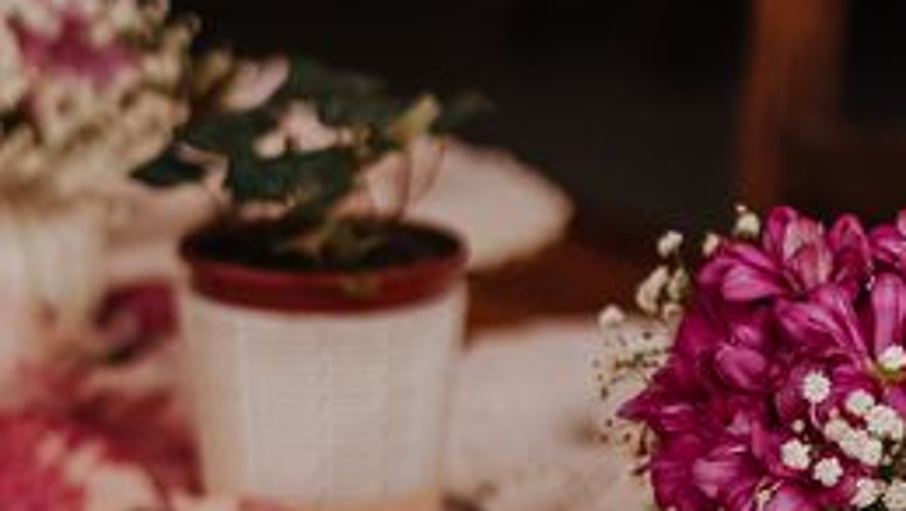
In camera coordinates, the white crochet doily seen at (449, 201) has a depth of 1.75 meters.
